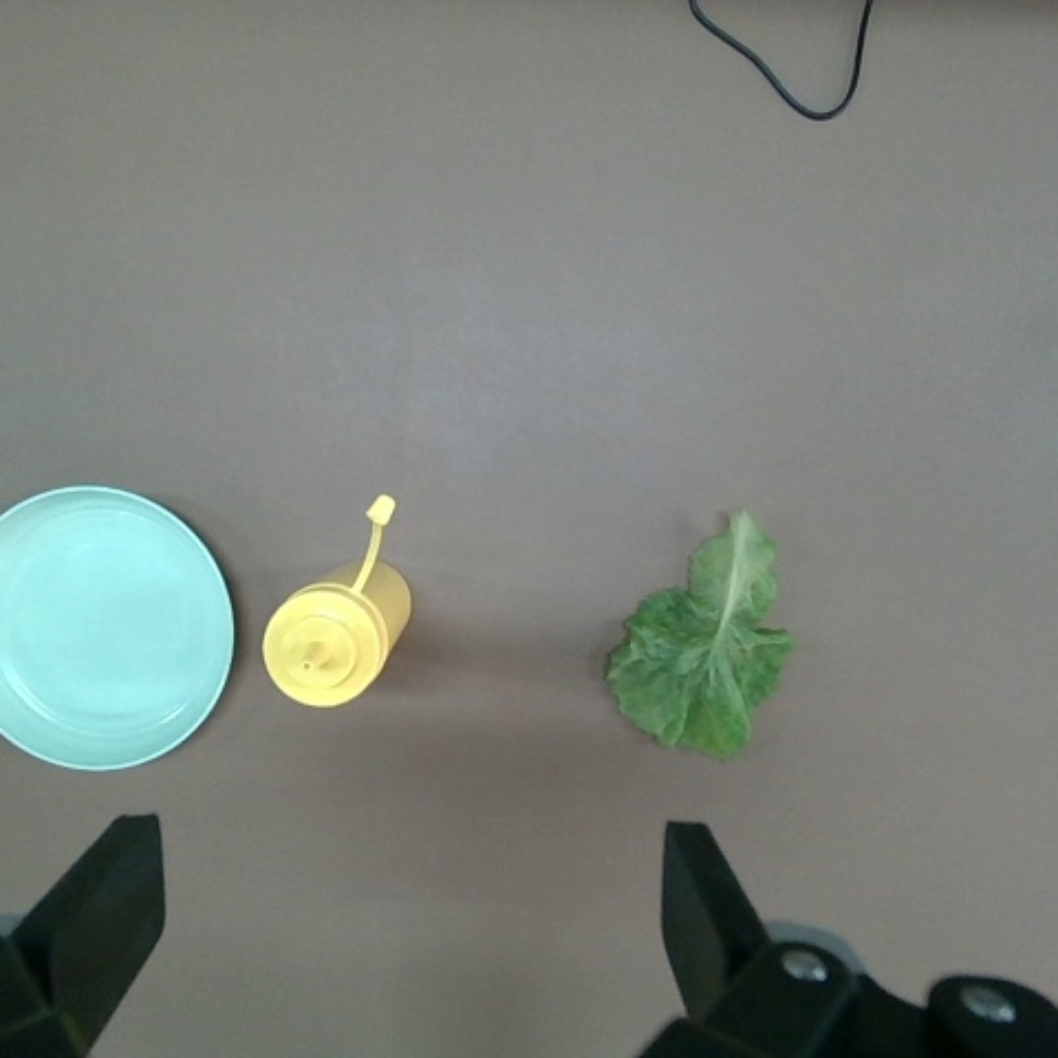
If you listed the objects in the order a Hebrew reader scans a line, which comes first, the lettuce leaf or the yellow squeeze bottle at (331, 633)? the lettuce leaf
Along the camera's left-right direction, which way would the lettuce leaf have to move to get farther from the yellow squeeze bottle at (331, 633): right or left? right
